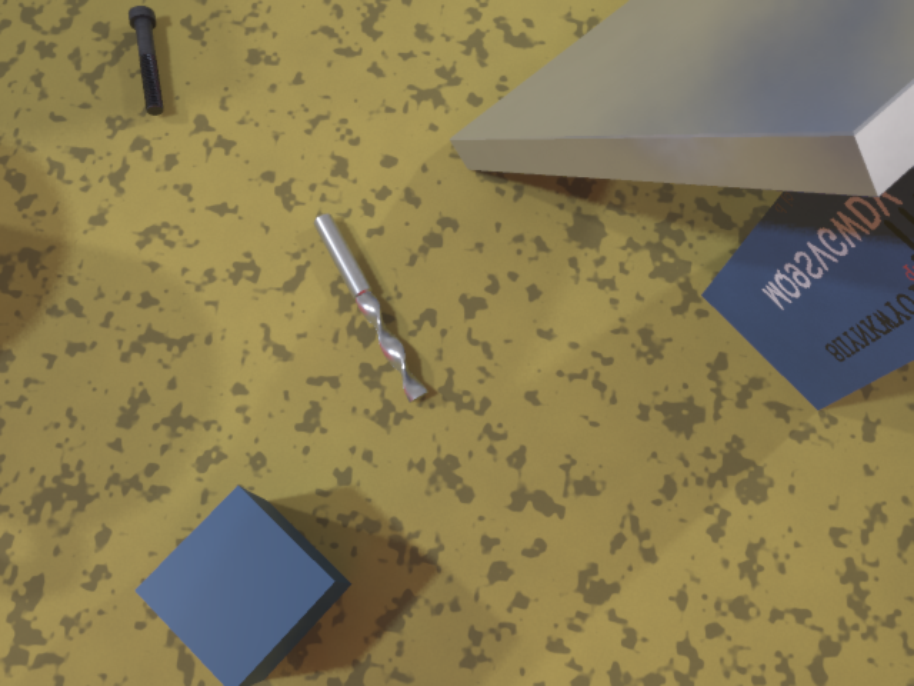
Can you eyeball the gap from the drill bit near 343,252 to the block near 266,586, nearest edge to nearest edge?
Around 5.2 centimetres.

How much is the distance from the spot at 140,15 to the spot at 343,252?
Around 11.8 centimetres.

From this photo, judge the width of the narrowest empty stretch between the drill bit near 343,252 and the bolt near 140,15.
Around 6.9 centimetres.

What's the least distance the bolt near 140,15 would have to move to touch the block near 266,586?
Around 14.1 centimetres.

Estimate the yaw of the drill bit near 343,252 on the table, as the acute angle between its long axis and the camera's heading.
Around 28°.

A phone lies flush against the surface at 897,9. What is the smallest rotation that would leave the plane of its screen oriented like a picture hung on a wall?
Around 37°.

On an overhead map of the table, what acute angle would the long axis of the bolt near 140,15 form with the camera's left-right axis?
Around 77°.

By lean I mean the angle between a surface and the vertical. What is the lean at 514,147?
Around 0°.

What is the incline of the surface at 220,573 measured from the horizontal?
Around 0°.

